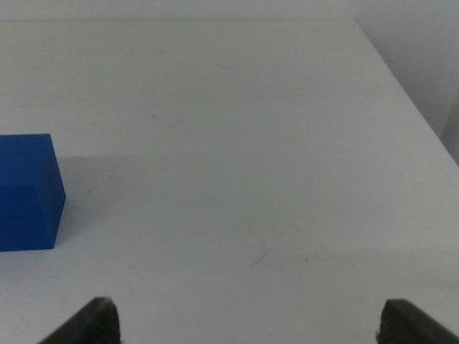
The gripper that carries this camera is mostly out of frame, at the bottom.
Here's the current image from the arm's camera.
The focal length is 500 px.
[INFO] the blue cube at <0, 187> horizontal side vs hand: left
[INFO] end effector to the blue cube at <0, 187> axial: 156 mm
